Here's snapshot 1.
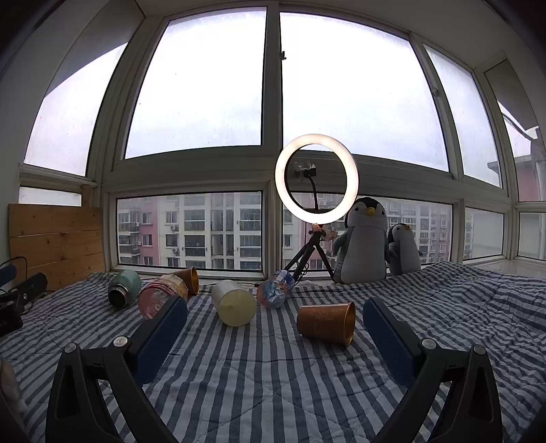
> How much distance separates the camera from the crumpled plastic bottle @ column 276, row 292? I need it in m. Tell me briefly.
Roughly 0.446 meters from the viewpoint.
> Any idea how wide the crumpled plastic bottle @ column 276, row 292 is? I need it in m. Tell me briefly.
Approximately 0.058 meters.
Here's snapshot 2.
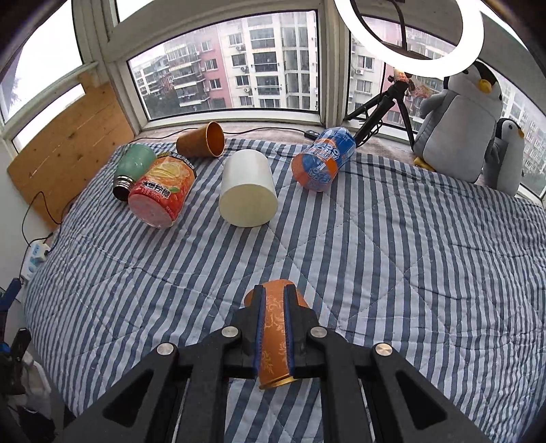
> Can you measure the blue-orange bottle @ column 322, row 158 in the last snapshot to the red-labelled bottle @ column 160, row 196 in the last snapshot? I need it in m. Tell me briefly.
About 0.220 meters apart.
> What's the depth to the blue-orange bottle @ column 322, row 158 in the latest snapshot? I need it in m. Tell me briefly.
About 0.265 meters from the camera.
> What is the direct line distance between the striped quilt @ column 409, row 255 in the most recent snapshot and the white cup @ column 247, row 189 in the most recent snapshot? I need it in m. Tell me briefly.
roughly 0.218 meters
